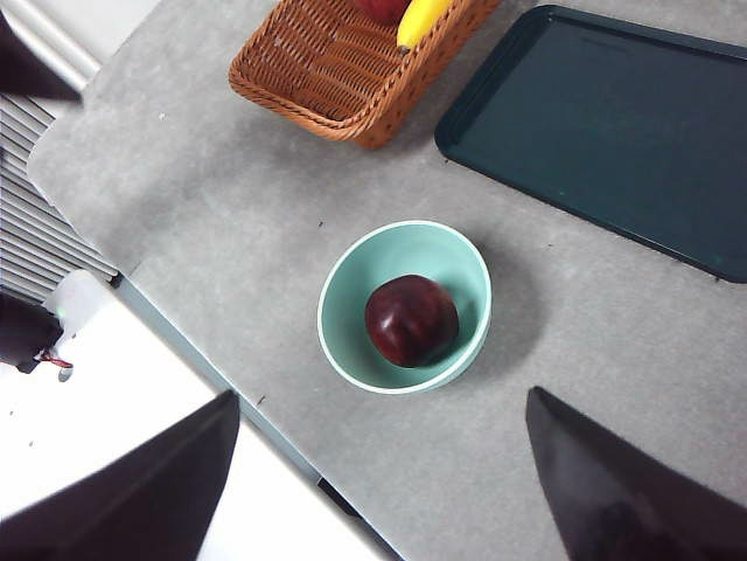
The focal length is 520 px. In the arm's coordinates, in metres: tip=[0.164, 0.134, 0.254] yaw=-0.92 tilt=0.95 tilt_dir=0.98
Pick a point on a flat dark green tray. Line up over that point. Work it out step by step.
Flat dark green tray: at (607, 130)
Spot straight below the gripper: (544, 509)
Offset right in the image: about 0.082 m
Offset up in the image: about 0.253 m
Image right, in the arm's axes = (cos(yaw), sin(yaw)) = (cos(-0.92), sin(-0.92)) = (0.606, -0.796)
Image up, in the arm's axes = (-sin(yaw), cos(yaw)) = (0.796, 0.606)
Move = offset right * image right + offset up * image up = 0.082 * (0.606, -0.796) + 0.253 * (0.796, 0.606) = (0.251, 0.088) m
Goal = tip + move = (0.164, 0.134) + (0.251, 0.088) = (0.415, 0.222) m
Distance to move = sqrt(0.251^2 + 0.088^2) = 0.266 m
Already lined up (within 0.02 m)? 0.266 >= 0.02, so no
